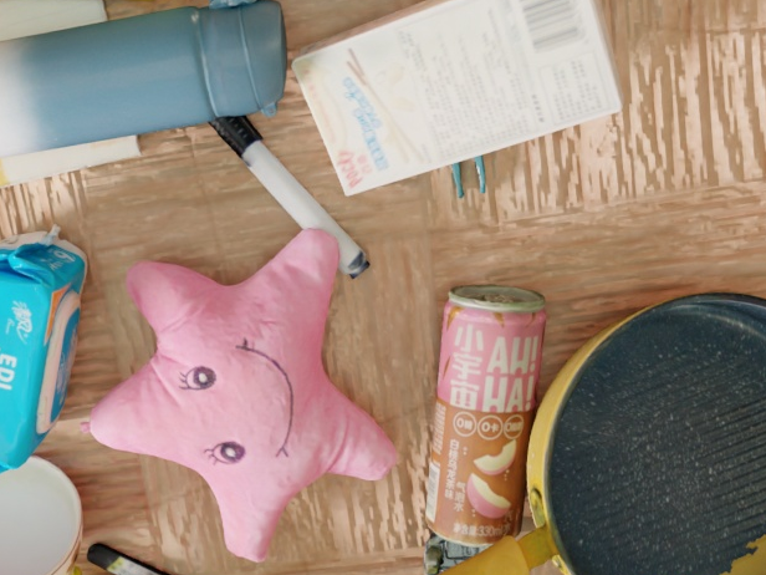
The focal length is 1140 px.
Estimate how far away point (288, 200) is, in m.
0.657
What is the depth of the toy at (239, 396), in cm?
67.8
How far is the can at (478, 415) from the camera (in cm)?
66.9
